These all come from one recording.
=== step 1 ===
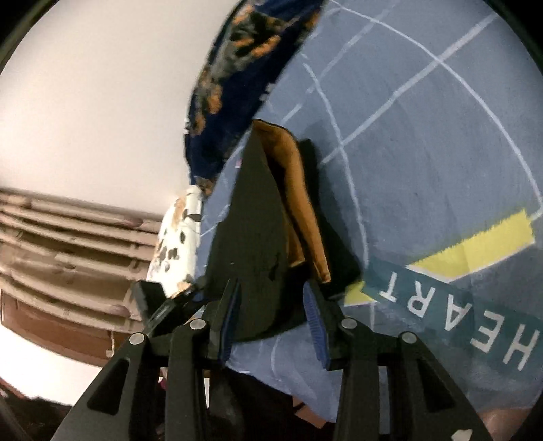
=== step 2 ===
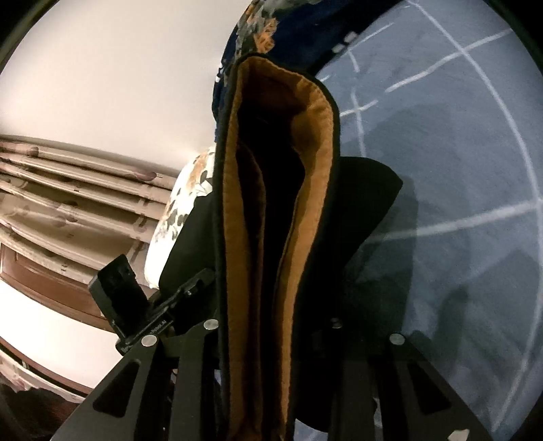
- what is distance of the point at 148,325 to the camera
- ~177 mm.
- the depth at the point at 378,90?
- ~137 mm.
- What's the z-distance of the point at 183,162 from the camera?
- ~946 mm.
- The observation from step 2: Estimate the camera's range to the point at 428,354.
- ~68 mm.
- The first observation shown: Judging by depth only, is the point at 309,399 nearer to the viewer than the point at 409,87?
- Nope.
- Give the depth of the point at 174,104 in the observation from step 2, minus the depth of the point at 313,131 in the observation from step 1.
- 356 mm.
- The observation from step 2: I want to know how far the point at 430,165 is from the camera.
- ~93 mm.
